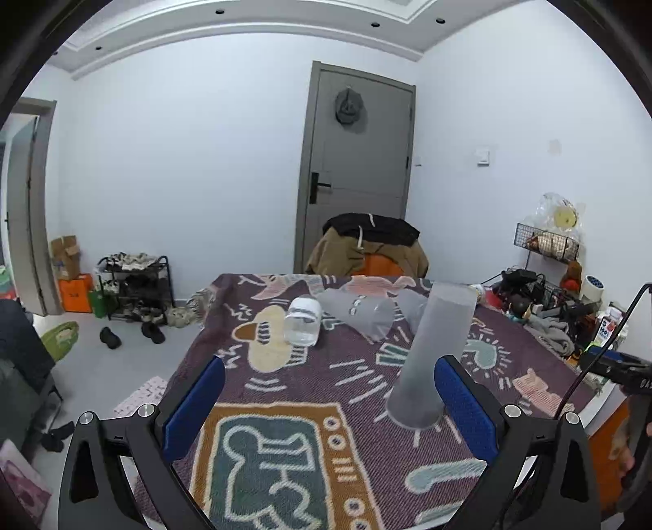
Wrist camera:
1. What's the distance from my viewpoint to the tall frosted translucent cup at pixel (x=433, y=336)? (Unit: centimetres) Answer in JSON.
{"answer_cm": 24.4}
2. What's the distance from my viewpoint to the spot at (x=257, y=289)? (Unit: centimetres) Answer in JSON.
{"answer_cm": 61.5}
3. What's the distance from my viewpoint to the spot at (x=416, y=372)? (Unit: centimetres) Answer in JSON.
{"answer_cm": 26.2}
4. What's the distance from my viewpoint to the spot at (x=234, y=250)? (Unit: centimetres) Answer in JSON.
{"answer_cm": 181.1}
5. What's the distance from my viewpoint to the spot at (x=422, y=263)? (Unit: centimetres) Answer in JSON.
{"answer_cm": 123.9}
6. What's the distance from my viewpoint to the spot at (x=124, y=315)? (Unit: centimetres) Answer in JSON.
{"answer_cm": 153.5}
